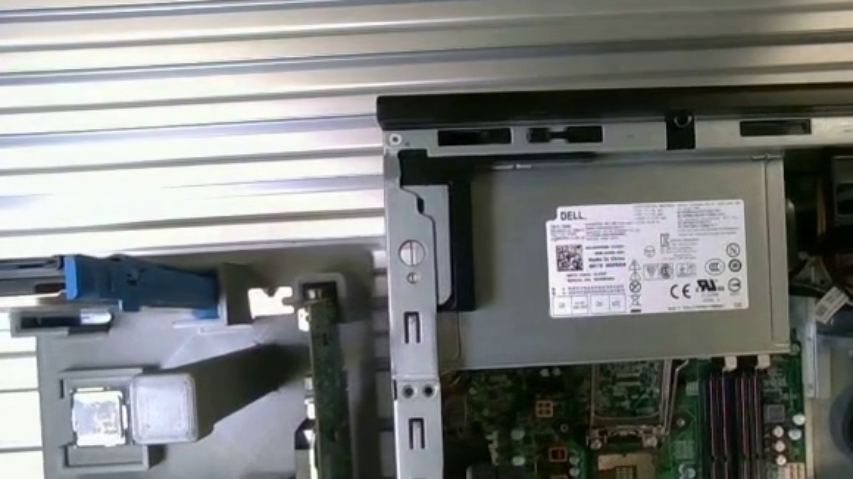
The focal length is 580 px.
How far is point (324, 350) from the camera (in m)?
0.314
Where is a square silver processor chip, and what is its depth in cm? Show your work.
Position in the image: (99, 415)
Edges: (98, 390), (98, 445)
Size in pixels = 445 - 390 = 55 px
Real size ≈ 3.5 cm
Depth = focal length * real size / size in pixels = 580 * 3.5 / 55 = 36.9 cm
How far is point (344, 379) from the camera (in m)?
0.358
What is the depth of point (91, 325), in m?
0.359
